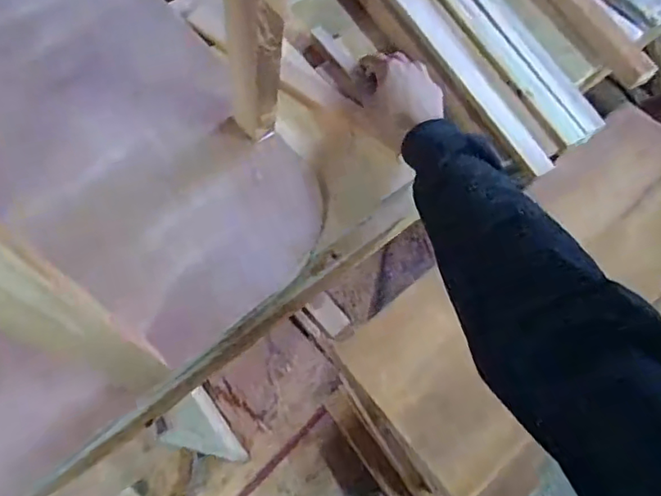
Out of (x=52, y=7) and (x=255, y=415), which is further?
(x=255, y=415)

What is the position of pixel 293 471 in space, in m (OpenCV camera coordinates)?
(-0.079, 0.446, 1.237)

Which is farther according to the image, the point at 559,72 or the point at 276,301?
the point at 559,72

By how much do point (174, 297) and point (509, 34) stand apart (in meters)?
0.484

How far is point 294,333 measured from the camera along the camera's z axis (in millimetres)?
1304

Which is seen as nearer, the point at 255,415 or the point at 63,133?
the point at 63,133

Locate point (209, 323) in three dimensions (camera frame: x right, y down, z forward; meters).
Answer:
(-0.108, 0.064, 0.511)

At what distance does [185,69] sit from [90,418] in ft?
1.240

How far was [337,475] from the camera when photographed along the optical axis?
1.233m

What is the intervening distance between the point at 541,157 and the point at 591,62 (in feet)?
0.683

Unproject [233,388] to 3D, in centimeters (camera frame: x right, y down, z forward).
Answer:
(-21.0, 28.9, 125.3)

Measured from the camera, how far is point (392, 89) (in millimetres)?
546

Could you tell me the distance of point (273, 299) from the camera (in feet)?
1.760

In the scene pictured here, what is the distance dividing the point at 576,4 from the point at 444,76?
21.2 centimetres

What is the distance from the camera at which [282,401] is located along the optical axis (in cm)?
125.3

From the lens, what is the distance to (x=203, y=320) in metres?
0.512

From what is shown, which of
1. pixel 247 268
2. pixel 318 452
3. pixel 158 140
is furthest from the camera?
pixel 318 452

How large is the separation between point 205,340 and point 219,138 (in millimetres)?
217

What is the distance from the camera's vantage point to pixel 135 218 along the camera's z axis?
515 millimetres

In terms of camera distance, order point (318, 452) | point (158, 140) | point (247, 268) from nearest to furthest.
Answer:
point (247, 268)
point (158, 140)
point (318, 452)

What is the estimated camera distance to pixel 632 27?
0.707 m

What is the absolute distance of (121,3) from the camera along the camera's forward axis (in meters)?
0.650

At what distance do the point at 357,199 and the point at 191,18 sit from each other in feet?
0.996
